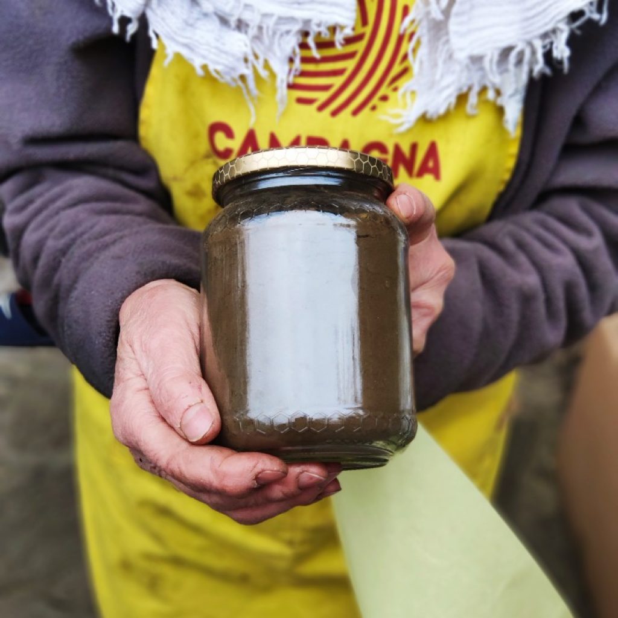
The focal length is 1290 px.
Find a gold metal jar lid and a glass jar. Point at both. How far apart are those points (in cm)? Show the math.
Gold metal jar lid: at (302, 160), depth ≈ 57.2 cm
Glass jar: at (308, 308), depth ≈ 55.0 cm
Offset across the image ≈ 6.6 cm
Depth offset = 57.2 - 55.0 = 2.2 cm
Total distance = √(offset across the image² + depth offset²) = √(6.6² + 2.2²) = 7.0 cm
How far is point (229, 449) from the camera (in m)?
0.561
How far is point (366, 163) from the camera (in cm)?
58.4
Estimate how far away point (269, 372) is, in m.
0.550
